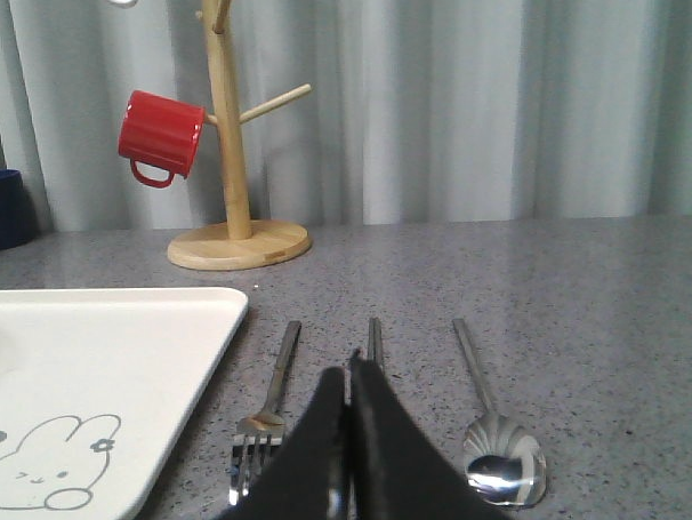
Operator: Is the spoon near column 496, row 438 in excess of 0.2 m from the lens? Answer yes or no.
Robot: Yes
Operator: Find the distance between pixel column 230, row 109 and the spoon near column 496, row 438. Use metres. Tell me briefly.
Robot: About 0.404 m.
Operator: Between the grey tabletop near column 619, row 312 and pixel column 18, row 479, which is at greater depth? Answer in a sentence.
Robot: The grey tabletop near column 619, row 312 is deeper.
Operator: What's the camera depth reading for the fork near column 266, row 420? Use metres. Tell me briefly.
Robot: 0.277 m, roughly.
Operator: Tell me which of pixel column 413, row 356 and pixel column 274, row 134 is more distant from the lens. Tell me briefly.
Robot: Pixel column 274, row 134, by depth.
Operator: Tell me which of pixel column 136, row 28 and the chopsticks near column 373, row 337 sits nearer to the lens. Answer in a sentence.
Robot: The closer one is the chopsticks near column 373, row 337.
